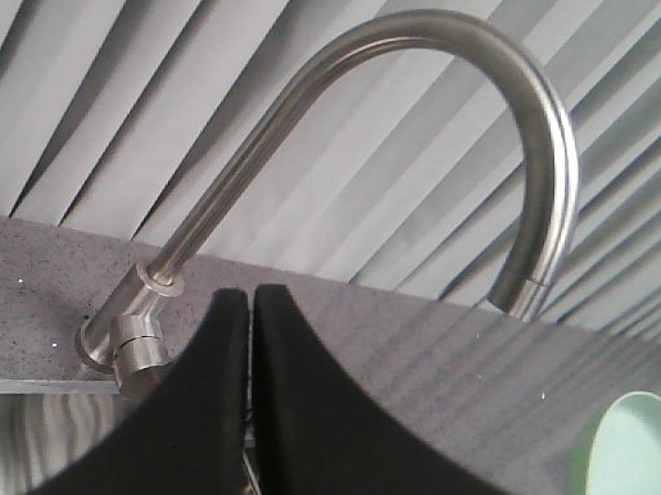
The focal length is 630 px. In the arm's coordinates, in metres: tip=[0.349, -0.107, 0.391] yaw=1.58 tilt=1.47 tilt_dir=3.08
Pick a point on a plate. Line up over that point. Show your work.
Plate: at (635, 461)
Spot straight below the gripper: (256, 343)
Gap right in the picture ≈ 0.395 m
Gap up in the picture ≈ 0.199 m (measured parallel to the ground, though from here the point appears below the landing spot)
Picture right, in the arm's axes = (cos(yaw), sin(yaw)) = (cos(1.58), sin(1.58)) = (-0.009, 1.000)
Picture up, in the arm's axes = (-sin(yaw), cos(yaw)) = (-1.000, -0.009)
Move = gap right × picture right + gap up × picture up = 0.395 × (-0.009, 1.000) + 0.199 × (-1.000, -0.009) = (-0.203, 0.393) m
Target = tip + move = (0.349, -0.107) + (-0.203, 0.393) = (0.146, 0.286) m
Length of the move = √((-0.203)² + 0.393²) = 0.442 m
Lined up to begin with (within 0.02 m)? 0.442 ≥ 0.02, so no
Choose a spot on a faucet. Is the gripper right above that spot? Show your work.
Faucet: at (385, 35)
Spot straight below the gripper: (256, 343)
Gap right in the picture ≈ 0.075 m
Gap up in the picture ≈ 0.277 m
Picture right, in the arm's axes = (cos(yaw), sin(yaw)) = (cos(1.58), sin(1.58)) = (-0.009, 1.000)
Picture up, in the arm's axes = (-sin(yaw), cos(yaw)) = (-1.000, -0.009)
Move = gap right × picture right + gap up × picture up = 0.075 × (-0.009, 1.000) + 0.277 × (-1.000, -0.009) = (-0.278, 0.073) m
Target = tip + move = (0.349, -0.107) + (-0.278, 0.073) = (0.071, -0.034) m
Length of the move = √((-0.278)² + 0.073²) = 0.287 m
Lined up (within 0.02 m)? 0.287 ≥ 0.02, so no
